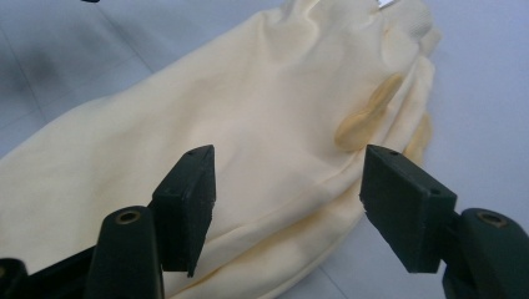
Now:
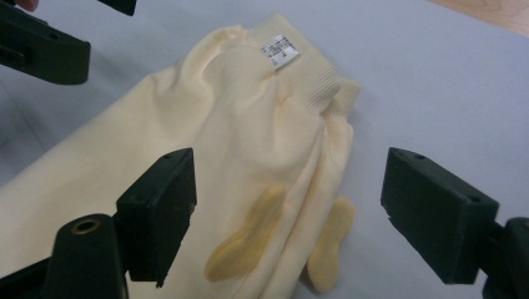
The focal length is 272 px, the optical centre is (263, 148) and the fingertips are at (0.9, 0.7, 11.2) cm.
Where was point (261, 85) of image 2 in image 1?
[369, 17]
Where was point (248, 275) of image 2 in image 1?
[358, 154]
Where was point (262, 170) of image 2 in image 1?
[375, 72]
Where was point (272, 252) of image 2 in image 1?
[378, 136]
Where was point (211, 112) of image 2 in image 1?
[321, 38]
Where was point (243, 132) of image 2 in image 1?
[358, 46]
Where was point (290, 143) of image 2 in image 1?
[395, 59]
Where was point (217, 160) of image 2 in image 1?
[331, 69]
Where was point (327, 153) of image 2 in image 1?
[419, 76]
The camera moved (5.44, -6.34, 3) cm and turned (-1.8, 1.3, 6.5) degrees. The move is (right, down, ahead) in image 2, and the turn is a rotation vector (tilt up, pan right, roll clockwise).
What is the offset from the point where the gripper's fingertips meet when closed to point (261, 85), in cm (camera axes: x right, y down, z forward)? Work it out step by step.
Same point in image 1: (369, 17)
Lens distortion: small
Corrected for the turn = (369, 17) rotated by (1.8, -1.3, -6.5) degrees = (348, -4)
Disparity in y = -4 − 85 = -89 px
Pixels from centre = -4 − 148 = -152 px
Depth = (focal length × move down − pixels from centre × move ahead) / disparity = (272 × (-6.34) − (-152) × 3) / (-89) = (-1724.48 − (-456)) / (-89) = -1268.48 / (-89) = 14.3 cm
Right of the camera = (x − centre x) × depth / focal length = (261 − 263) × 14.3 / 272 = -0.1 cm
Down from the camera = (y − centre y) × depth / focal length = (85 − 148) × 14.3 / 272 = -3.3 cm
Offset = (right, down, depth) − fingertips = (-0.1, -3.3, 14.3) − (0.9, 0.7, 11.2) = (-1.0, -4.0, 3.1) cm
If I closed now, would that point be between the fingertips? no
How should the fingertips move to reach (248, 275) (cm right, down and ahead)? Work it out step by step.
Same point in image 1: (358, 154)
Lens distortion: small
Corrected for the turn = (358, 154) rotated by (1.8, -1.3, -6.5) degrees = (351, 135)
Disparity in y = 135 − 275 = -140 px
Pixels from centre = 135 − 148 = -13 px
Depth = (focal length × move down − pixels from centre × move ahead) / disparity = (272 × (-6.34) − (-13) × 3) / (-140) = (-1724.48 − (-39)) / (-140) = -1685.48 / (-140) = 12.0 cm
Right of the camera = (x − centre x) × depth / focal length = (248 − 263) × 12.0 / 272 = -0.7 cm
Down from the camera = (y − centre y) × depth / focal length = (275 − 148) × 12.0 / 272 = 5.6 cm
Offset = (right, down, depth) − fingertips = (-0.7, 5.6, 12.0) − (0.9, 0.7, 11.2) = (-1.6, 4.9, 0.8) cm
If I closed now, would that point be between the fingertips? no
